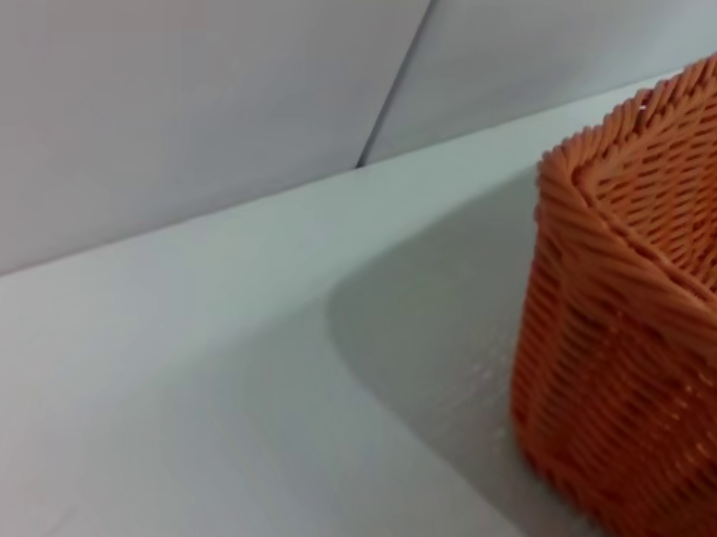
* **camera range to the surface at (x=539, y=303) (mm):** 250
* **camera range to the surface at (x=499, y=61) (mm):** 385
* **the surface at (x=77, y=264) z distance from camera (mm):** 280
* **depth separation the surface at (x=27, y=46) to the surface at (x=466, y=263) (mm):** 128
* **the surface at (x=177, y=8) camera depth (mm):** 242
